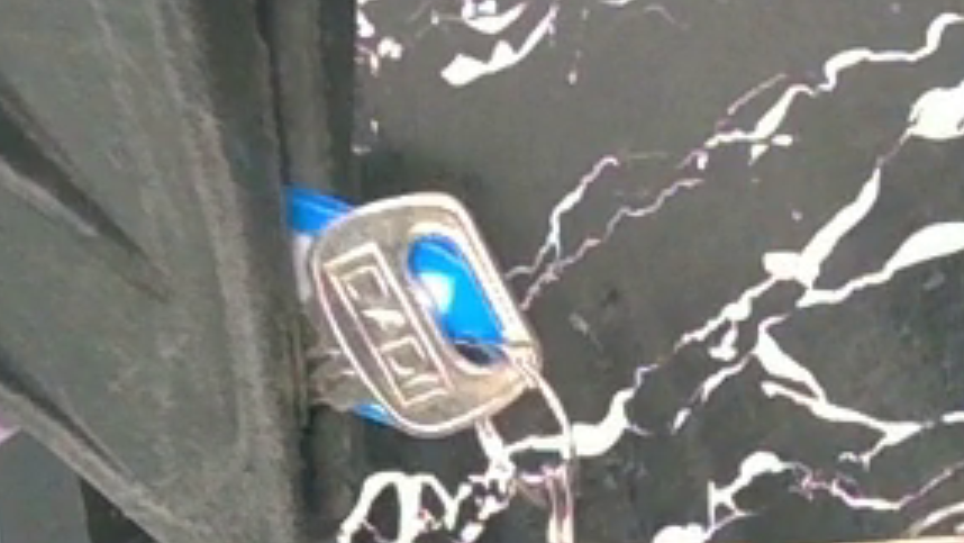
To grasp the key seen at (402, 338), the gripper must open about 2.2cm.
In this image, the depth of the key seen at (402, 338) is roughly 15.0cm.
